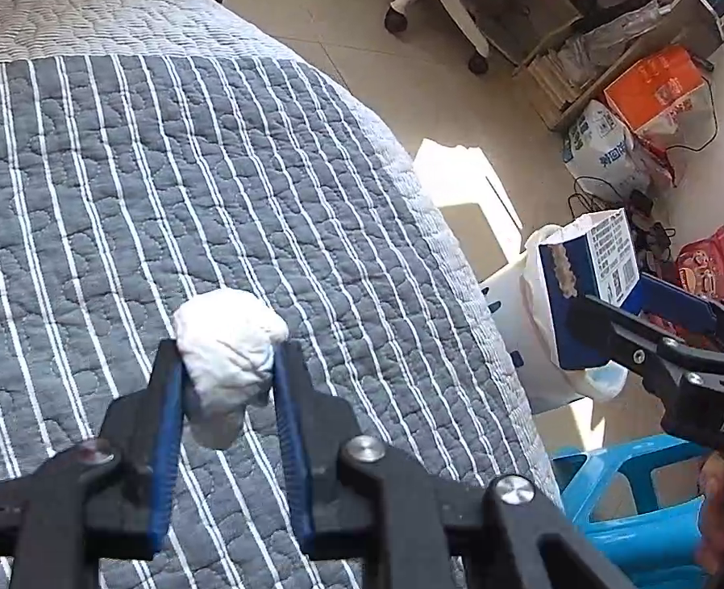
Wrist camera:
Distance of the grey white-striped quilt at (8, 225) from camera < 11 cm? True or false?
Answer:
false
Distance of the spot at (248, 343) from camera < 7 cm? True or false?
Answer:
false
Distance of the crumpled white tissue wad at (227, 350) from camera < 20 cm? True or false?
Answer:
true
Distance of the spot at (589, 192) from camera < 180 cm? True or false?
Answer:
true
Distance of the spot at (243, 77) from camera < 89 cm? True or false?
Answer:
true
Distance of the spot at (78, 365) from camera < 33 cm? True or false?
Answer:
true
